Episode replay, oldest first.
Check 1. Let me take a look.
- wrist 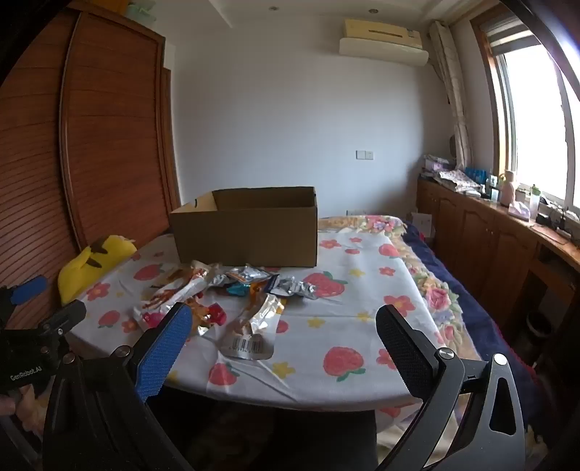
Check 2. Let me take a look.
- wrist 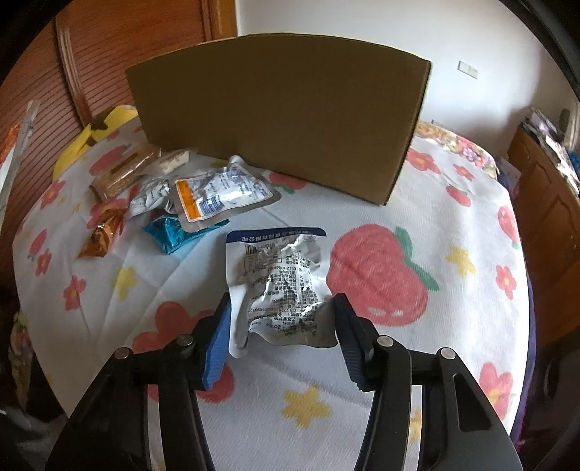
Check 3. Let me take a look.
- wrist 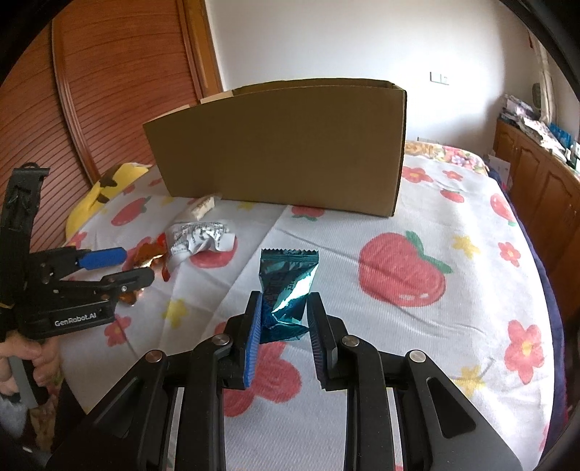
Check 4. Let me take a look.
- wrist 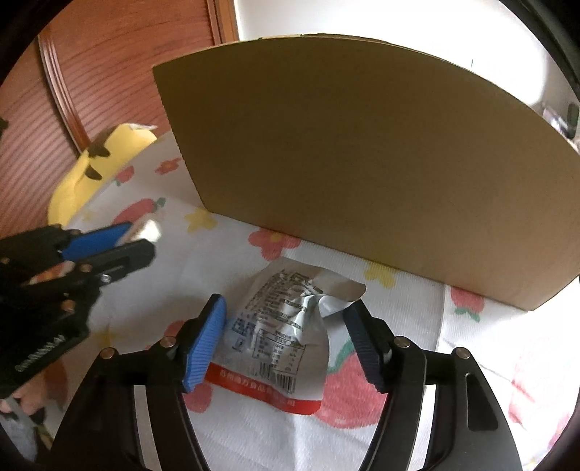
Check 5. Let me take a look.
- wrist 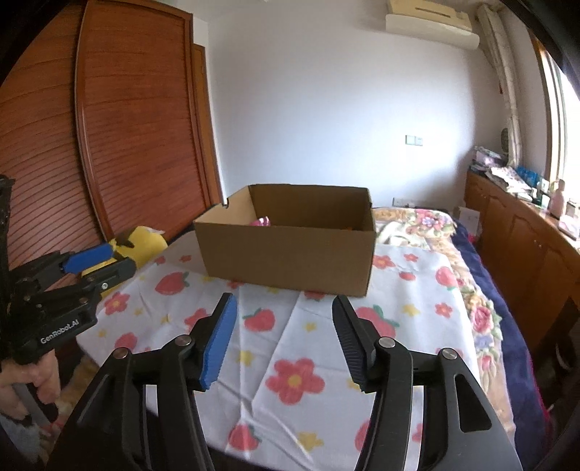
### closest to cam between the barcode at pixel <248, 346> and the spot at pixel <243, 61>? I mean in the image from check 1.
The barcode at pixel <248, 346>

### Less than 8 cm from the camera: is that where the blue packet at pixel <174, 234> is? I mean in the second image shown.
No

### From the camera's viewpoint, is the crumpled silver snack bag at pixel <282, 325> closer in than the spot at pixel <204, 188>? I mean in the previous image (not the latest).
Yes

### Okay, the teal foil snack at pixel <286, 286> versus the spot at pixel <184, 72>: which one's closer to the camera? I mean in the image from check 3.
The teal foil snack at pixel <286, 286>

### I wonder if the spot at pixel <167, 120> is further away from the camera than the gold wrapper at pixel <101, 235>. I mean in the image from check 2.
Yes

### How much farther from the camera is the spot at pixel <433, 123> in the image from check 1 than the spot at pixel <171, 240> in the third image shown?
143.7 cm

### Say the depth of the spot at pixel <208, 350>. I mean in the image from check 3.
7.0 cm

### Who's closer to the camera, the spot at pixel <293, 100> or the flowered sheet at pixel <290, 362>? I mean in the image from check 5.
The flowered sheet at pixel <290, 362>

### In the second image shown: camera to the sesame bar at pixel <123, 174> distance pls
18.0 cm

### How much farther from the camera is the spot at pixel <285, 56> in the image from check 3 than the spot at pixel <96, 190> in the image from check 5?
81.0 cm

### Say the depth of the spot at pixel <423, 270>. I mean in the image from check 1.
82.0 cm

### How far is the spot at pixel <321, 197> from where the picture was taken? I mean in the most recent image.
51.1 cm

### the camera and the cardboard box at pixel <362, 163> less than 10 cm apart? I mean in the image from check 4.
Yes

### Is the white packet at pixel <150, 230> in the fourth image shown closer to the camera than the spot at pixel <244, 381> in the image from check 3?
No

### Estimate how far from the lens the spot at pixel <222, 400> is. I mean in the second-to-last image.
9.1 cm

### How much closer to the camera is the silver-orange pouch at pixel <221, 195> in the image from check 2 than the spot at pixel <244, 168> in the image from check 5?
201.6 cm

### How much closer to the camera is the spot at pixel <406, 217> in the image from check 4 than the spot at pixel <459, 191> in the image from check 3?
12.4 cm

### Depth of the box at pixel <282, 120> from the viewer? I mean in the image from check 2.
14.8 cm

